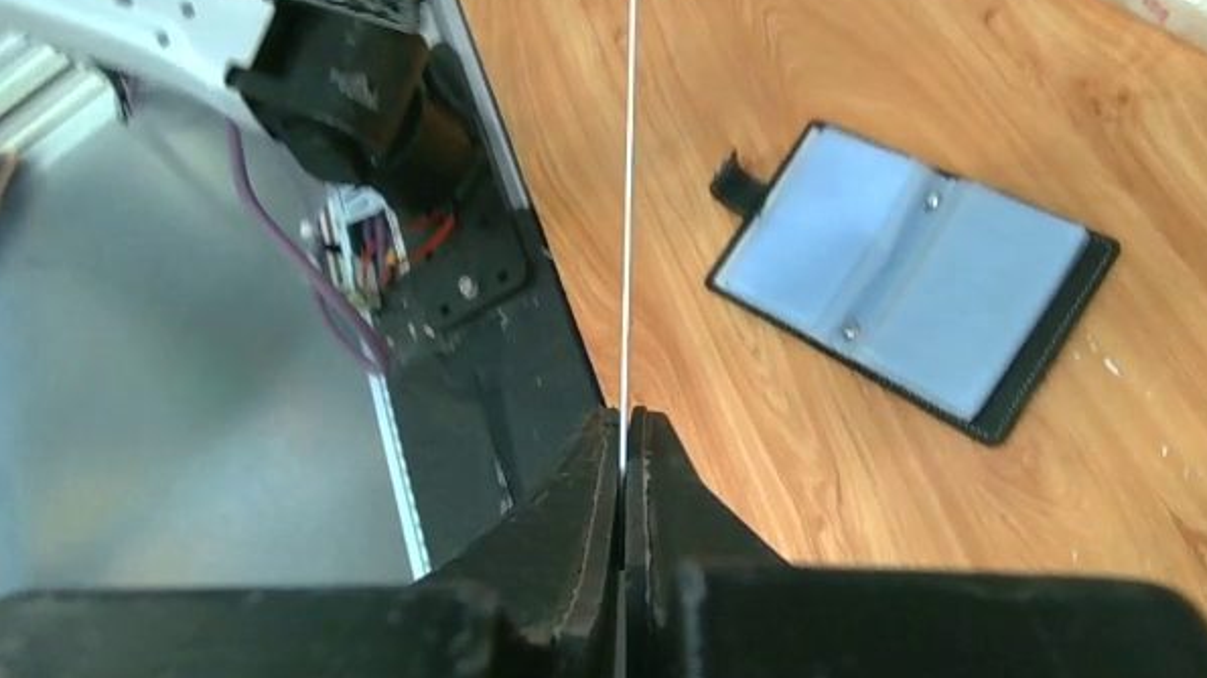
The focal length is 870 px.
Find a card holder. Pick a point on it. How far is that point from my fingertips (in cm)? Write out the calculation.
Where the fingertips would meet: pixel (587, 427), depth ≈ 14.9 cm
Card holder: pixel (932, 281), depth ≈ 38.8 cm
Ahead = object depth - fingertip depth = 38.8 - 14.9 = 23.9 cm
Right of the fingertips ≈ 14.4 cm
Down from the fingertips ≈ -3.6 cm
Total distance = √(ahead² + right² + down²) = √(23.9² + 14.4² + (-3.6)²) = 28.1 cm
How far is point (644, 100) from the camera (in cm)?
49.8
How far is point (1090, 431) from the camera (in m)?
0.35
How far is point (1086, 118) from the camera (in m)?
0.39
